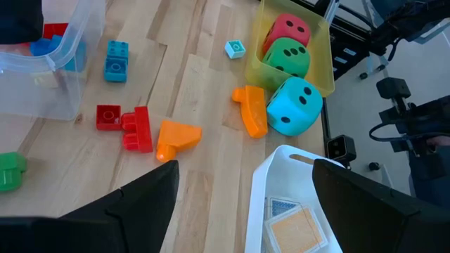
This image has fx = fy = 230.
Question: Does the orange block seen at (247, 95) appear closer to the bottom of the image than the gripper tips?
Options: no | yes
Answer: no

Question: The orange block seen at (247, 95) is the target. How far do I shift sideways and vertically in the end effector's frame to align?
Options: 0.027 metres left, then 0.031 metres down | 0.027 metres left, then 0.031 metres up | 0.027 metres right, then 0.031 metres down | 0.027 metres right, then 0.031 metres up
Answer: 0.027 metres right, then 0.031 metres down

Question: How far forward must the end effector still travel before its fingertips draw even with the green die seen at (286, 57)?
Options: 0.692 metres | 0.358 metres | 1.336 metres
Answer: 0.358 metres

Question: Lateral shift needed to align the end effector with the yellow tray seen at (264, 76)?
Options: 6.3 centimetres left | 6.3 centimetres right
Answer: 6.3 centimetres right

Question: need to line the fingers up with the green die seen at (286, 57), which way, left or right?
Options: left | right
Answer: right

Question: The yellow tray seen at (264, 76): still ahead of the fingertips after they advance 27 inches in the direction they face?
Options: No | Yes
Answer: No

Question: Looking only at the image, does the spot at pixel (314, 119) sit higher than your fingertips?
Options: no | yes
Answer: yes

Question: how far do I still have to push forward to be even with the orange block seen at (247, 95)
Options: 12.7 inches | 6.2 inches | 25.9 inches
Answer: 12.7 inches

